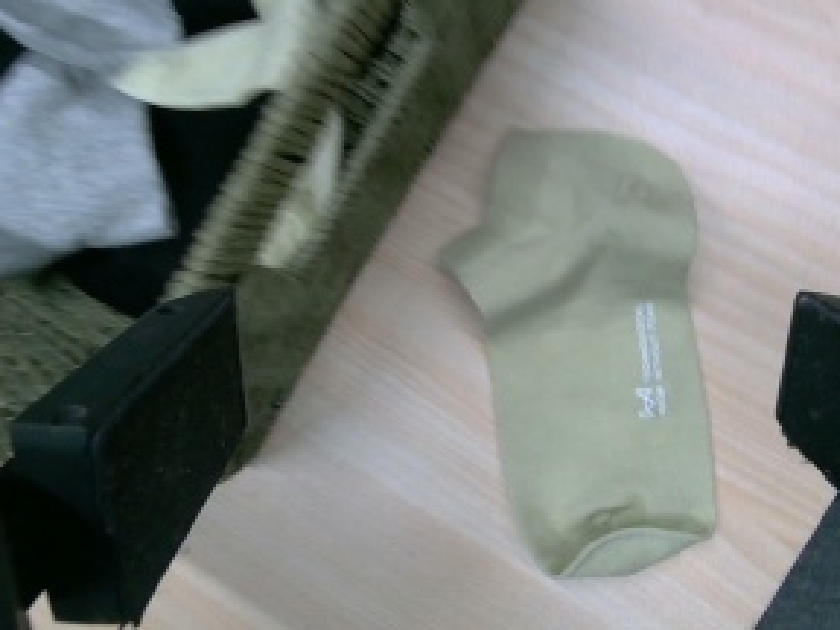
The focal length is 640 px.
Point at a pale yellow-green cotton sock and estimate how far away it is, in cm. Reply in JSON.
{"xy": [570, 266], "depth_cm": 22.7}
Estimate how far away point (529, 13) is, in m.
0.247
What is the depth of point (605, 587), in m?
0.240
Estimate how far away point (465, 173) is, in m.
0.250
